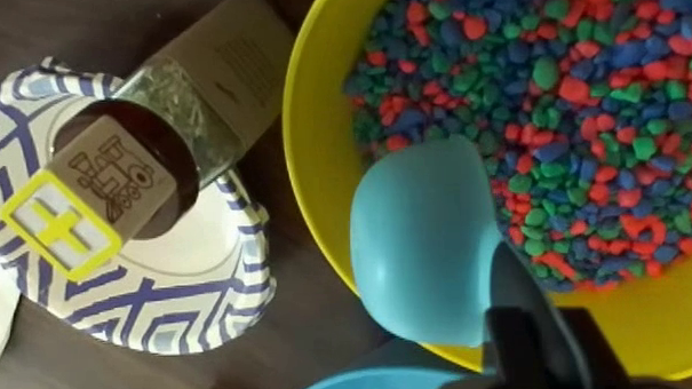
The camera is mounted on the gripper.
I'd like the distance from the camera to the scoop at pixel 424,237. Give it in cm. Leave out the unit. 20.0
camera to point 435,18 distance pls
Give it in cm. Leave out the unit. 28.0
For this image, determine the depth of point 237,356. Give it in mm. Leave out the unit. 471
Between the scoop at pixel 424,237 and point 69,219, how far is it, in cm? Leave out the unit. 10.1
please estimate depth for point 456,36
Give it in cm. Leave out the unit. 27.9
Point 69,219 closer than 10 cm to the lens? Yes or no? No.
